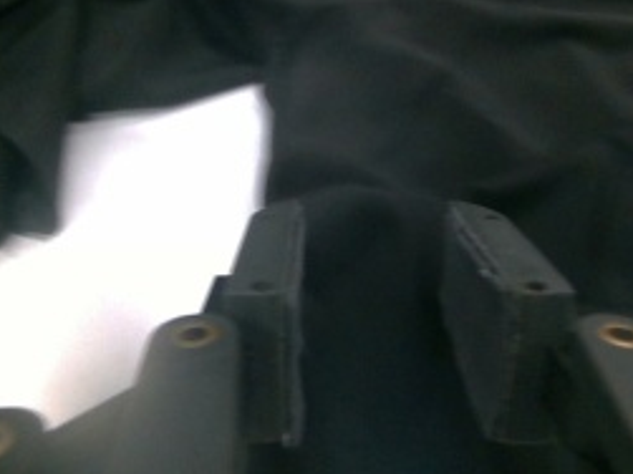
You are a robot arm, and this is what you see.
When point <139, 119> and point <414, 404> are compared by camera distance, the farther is point <139, 119>.
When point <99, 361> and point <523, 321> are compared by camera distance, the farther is point <99, 361>.
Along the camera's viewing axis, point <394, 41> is 20.2 cm out.
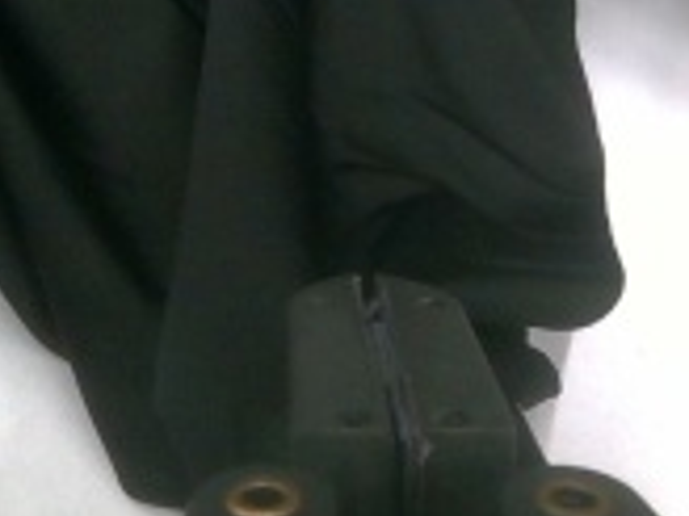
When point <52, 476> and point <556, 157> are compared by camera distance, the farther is point <556, 157>.
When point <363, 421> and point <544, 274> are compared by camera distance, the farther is point <544, 274>.
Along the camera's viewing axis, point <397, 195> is 17.3 cm out.
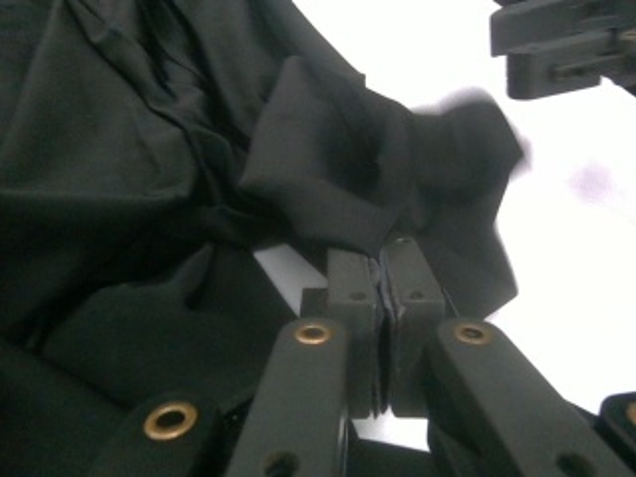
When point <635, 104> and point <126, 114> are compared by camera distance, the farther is point <635, 104>.
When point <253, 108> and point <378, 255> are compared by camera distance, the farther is point <253, 108>.
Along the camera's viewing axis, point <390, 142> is 19.0 cm out.
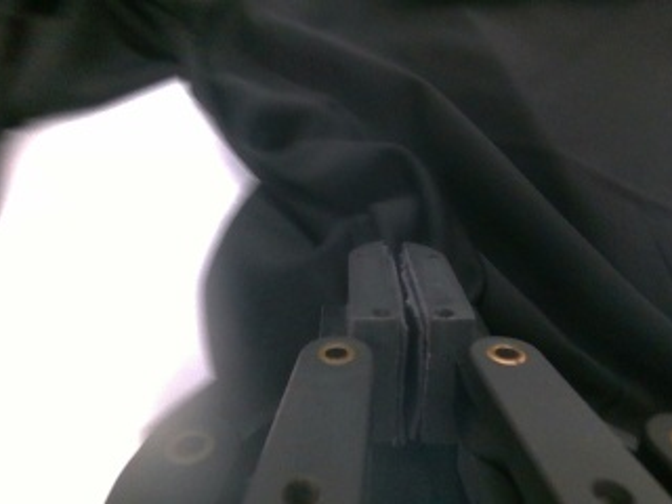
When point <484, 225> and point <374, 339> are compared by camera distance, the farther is point <484, 225>.
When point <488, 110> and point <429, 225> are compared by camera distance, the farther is point <488, 110>.
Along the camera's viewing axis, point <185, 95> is 18.8 cm out.
